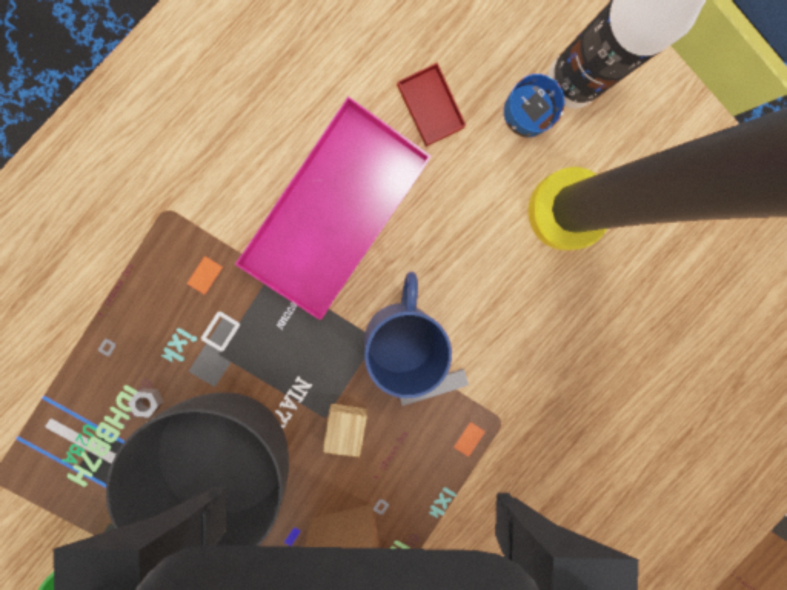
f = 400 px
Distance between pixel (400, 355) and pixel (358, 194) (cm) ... 18.3
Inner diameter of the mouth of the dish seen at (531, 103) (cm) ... 5.6
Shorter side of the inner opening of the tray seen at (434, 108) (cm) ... 4.4
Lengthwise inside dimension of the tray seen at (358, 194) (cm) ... 20.3
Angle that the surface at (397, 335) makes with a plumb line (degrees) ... 90
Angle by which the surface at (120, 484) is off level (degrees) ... 89
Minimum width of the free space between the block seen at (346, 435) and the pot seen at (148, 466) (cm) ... 3.5
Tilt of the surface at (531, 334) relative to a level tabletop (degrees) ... 0
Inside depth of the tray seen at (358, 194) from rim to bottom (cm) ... 2.0
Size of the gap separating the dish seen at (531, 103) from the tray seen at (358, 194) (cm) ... 9.6
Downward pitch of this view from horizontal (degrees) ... 84
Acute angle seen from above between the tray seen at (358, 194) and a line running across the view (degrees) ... 56
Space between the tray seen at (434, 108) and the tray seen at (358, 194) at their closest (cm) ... 1.1
